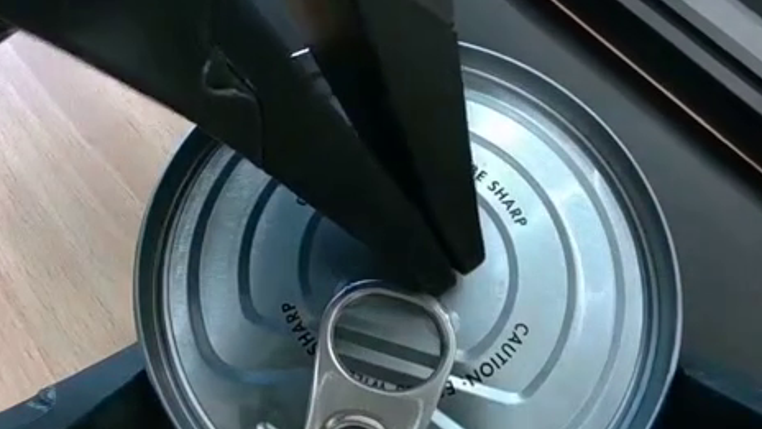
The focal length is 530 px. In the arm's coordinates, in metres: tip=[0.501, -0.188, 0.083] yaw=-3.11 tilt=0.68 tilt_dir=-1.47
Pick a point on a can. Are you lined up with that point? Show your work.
Can: pixel (564, 308)
Going straight down, the gripper lands at: (405, 350)
Error right in the picture ~ 0.026 m
Error up in the picture ~ 0.003 m
Picture right, in the arm's axes = (cos(yaw), sin(yaw)) = (cos(-3.11), sin(-3.11)) = (-1.000, -0.032)
Picture up, in the arm's axes = (-sin(yaw), cos(yaw)) = (0.032, -1.000)
Move = error right * picture right + error up * picture up = 0.026 * (-1.000, -0.032) + 0.003 * (0.032, -1.000) = (-0.026, -0.004) m
New position = tip + move = (0.501, -0.188) + (-0.026, -0.004) = (0.475, -0.192) m
Distance to move = sqrt((-0.026)**2 + (-0.004)**2) = 0.026 m
Lined up (within 0.02 m)? 0.026 >= 0.02, so no
